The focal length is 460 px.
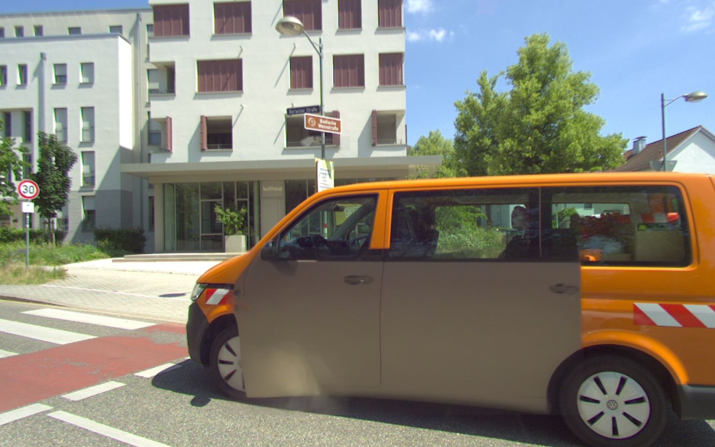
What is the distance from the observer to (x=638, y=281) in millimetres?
3030

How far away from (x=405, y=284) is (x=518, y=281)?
0.82 meters

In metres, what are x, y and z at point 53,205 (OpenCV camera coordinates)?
(-16.01, -0.91, 24.64)

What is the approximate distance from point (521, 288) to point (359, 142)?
2048 centimetres

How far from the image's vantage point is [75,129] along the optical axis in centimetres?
3091

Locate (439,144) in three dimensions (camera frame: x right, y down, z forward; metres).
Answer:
(11.04, -10.25, 62.08)

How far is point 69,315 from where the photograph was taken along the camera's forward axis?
8424 mm

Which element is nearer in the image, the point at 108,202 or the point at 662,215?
the point at 662,215

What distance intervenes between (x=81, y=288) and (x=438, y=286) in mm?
11667

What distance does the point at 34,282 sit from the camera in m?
13.1

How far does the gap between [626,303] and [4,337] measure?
7844 millimetres

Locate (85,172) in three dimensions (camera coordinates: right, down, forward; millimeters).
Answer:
(-17956, -3275, 30905)

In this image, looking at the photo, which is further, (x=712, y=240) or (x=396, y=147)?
(x=396, y=147)

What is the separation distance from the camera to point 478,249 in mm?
3443

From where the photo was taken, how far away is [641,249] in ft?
11.7

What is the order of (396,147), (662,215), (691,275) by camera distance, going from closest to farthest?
(691,275), (662,215), (396,147)

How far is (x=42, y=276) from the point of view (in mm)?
13856

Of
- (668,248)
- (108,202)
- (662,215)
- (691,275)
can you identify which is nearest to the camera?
(691,275)

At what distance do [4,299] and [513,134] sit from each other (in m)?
25.4

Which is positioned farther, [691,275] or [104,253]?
[104,253]

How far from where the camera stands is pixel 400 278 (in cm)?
356

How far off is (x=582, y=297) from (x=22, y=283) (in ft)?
48.9

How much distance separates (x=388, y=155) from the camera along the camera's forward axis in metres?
23.1
